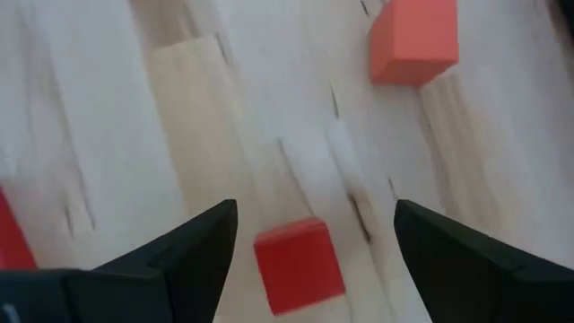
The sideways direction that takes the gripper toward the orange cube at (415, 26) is right.
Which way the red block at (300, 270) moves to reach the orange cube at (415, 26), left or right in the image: right.
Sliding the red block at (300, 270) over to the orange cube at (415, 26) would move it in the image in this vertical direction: up.
